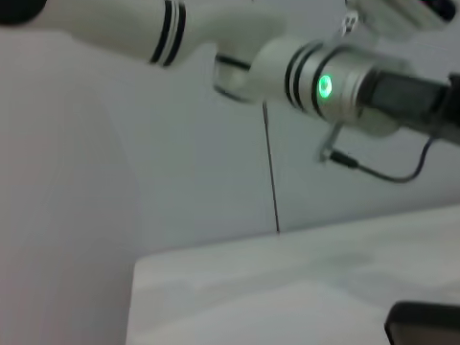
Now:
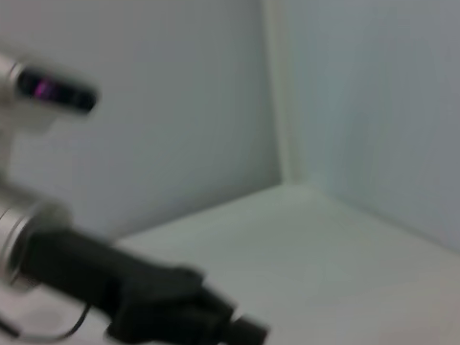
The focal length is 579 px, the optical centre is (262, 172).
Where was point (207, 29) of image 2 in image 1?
[457, 47]
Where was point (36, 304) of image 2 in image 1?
[298, 249]
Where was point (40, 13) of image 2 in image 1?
[333, 24]
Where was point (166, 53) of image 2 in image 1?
[420, 64]
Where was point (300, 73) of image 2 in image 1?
out of view
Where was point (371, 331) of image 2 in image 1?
out of view
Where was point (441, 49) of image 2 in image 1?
out of view
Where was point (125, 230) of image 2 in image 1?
[363, 214]
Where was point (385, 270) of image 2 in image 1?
out of view
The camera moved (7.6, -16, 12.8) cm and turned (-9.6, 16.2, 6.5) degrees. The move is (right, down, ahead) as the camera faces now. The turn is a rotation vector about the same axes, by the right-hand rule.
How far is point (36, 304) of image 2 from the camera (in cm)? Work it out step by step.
Same point in image 1: (298, 249)
Lens distortion: small
Corrected for the turn = (298, 249) rotated by (9.6, -16.2, -6.5) degrees = (136, 157)
Disparity in y = 157 - 304 = -147 px
Pixels from centre = 157 - 172 = -15 px
Depth = (focal length · move down - pixels from centre · move ahead) / disparity = (579 · (-16) - (-15) · 12.8) / (-147) = (-9264 - (-192)) / (-147) = -9072 / (-147) = 61.7 cm
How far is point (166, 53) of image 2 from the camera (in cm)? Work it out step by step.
Same point in image 1: (420, 64)
Lens distortion: small
Corrected for the turn = (420, 64) rotated by (9.6, -16.2, -6.5) degrees = (237, -44)
Disparity in y = -44 - 53 = -97 px
Pixels from centre = -44 - 172 = -216 px
Depth = (focal length · move down - pixels from centre · move ahead) / disparity = (579 · (-16) - (-216) · 12.8) / (-97) = (-9264 - (-2764.8)) / (-97) = -6499.2 / (-97) = 67.0 cm
